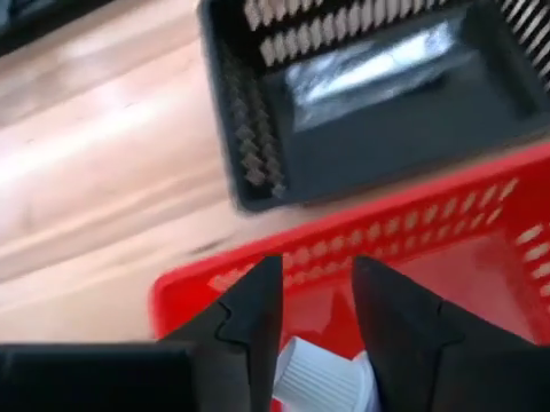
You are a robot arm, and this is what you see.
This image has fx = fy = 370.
**Question:** If you cut the picture in two and binned the half without the part of the red basket at pixel column 512, row 252, which half, left or right, did you bin?
**Answer:** left

**Question:** With sorted(objs, key=lambda o: -o.x), would the red basket at pixel column 512, row 252 appear before or after a detection at the image's centre column?
**Answer:** before

